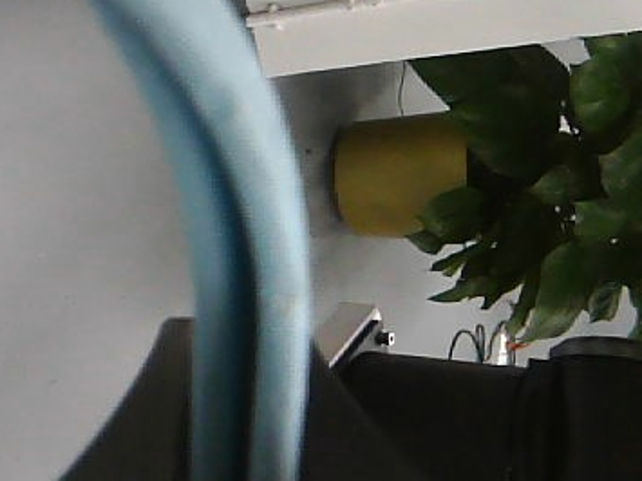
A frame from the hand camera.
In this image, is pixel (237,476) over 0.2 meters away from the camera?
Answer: no
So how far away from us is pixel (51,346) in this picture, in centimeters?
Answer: Estimated at 121.2 centimeters.
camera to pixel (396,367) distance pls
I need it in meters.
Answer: That's 0.434 meters.
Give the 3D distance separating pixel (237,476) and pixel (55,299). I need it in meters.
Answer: They're about 1.185 meters apart.
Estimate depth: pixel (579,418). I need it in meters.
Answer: 0.386 meters from the camera.
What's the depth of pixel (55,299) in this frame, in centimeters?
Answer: 121.3 centimeters.
